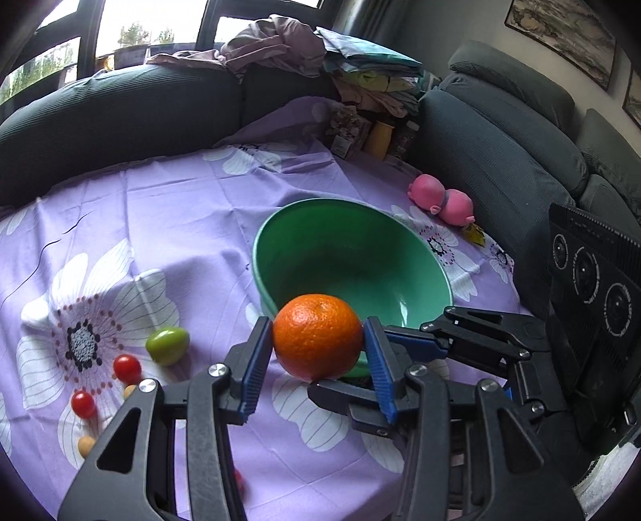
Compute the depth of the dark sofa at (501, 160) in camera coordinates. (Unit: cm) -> 54.0 cm or so.
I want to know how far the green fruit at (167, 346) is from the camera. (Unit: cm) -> That's 17.0 cm.
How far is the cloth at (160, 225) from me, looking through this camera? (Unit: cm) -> 28.0 cm.
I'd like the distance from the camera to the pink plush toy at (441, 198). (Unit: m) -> Roughly 0.516 m from the viewpoint.
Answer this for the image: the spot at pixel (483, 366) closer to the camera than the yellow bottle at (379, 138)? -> yes
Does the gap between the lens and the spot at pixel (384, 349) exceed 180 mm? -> no
